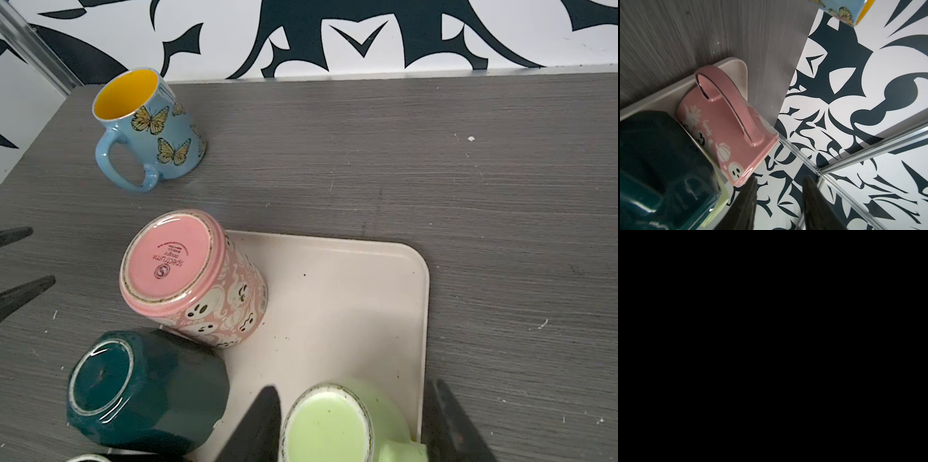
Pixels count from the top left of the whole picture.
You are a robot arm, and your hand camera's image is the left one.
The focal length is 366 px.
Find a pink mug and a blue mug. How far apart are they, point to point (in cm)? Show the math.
Pink mug: at (174, 262), depth: about 29.6 cm
Blue mug: at (148, 128), depth: about 43.4 cm
Difference across the image: about 15.6 cm
Depth difference = 43.4 - 29.6 = 13.8 cm
Straight-line distance = sqrt(difference across the image^2 + depth difference^2) = sqrt(15.6^2 + 13.8^2) = 20.8 cm
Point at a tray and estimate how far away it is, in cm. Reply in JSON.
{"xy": [362, 285], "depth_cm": 37.2}
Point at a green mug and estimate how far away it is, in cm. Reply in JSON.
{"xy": [329, 444], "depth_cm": 21.7}
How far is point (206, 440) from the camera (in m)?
0.33
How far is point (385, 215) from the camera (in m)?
0.41
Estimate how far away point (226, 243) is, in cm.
30.9
